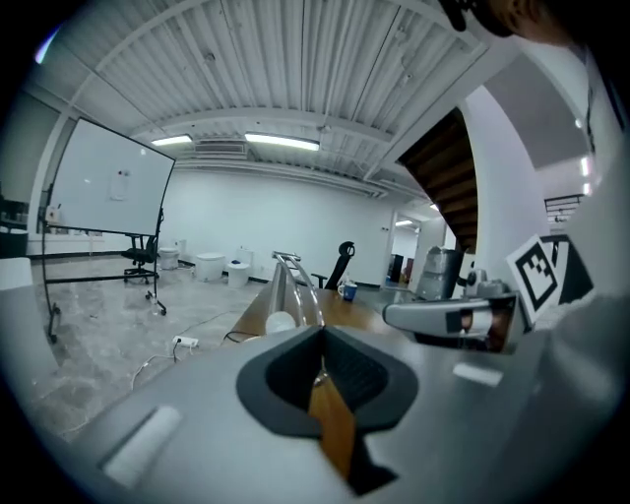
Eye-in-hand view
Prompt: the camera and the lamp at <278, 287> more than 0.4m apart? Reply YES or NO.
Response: NO

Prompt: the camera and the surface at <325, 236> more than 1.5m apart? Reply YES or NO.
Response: YES

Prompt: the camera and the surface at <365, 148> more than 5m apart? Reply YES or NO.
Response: NO

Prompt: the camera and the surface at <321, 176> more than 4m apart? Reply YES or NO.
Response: NO

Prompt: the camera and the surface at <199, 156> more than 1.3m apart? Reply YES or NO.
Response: YES

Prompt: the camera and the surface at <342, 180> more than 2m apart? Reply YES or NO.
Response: YES

